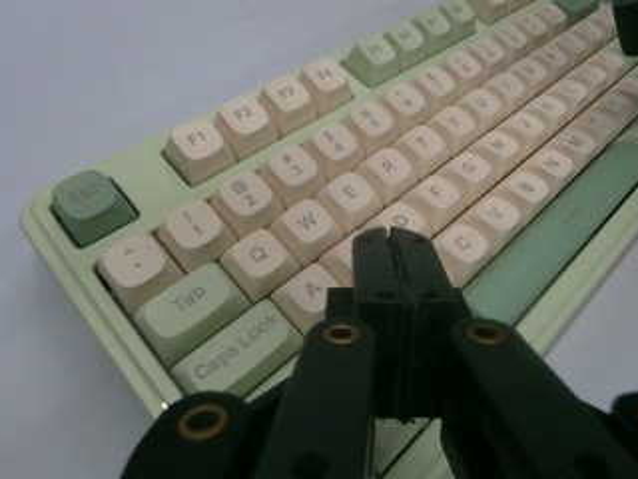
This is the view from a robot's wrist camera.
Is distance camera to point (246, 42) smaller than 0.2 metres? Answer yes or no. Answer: No
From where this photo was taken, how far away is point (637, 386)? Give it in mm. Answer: 142 millimetres
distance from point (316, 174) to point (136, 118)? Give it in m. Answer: 0.108 metres
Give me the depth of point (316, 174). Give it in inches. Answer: 5.8 inches
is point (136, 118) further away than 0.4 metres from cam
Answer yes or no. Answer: No
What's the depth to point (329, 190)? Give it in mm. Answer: 144 millimetres
